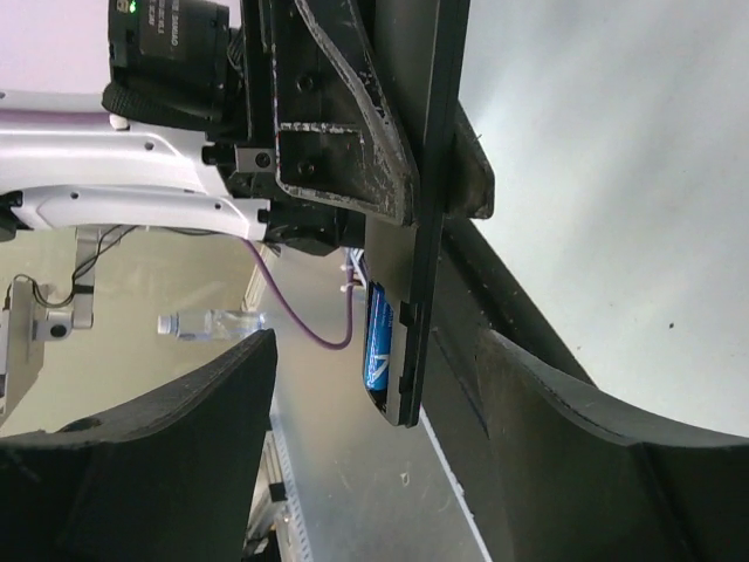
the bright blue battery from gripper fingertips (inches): 0.6
